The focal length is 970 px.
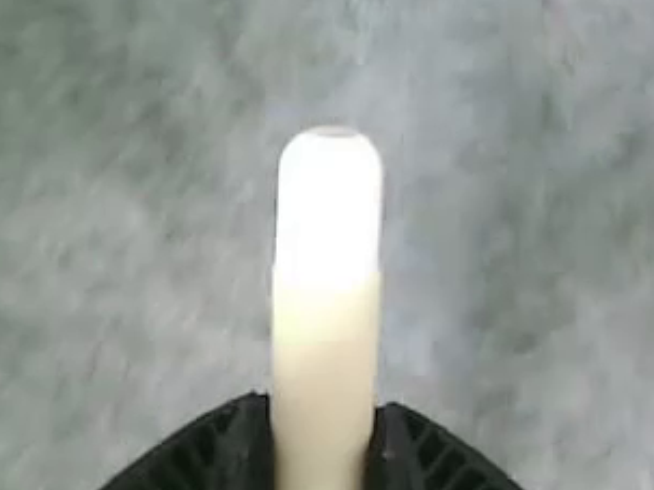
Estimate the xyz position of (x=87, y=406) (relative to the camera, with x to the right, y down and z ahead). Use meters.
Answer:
(-0.042, 0.029, 0.175)

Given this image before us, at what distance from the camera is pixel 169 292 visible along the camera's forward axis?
168 millimetres

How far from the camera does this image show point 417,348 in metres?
0.169

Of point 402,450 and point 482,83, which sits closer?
point 402,450

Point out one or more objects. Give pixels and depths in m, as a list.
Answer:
- white pen (329, 305): 0.112 m

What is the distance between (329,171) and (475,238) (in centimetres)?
6.3

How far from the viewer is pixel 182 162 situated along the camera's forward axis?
0.531 feet

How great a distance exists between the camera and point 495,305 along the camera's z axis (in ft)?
0.546

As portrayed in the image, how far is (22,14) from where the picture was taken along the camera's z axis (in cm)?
15.6

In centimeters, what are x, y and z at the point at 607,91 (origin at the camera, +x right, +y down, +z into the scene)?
(4.5, -2.5, 15.6)

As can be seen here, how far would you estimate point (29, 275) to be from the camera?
0.168 m

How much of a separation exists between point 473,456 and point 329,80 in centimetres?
6.9

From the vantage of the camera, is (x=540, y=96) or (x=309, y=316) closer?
(x=309, y=316)

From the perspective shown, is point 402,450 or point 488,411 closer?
point 402,450

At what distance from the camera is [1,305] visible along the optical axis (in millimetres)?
170

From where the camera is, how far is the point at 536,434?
173 mm

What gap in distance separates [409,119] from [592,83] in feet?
0.099
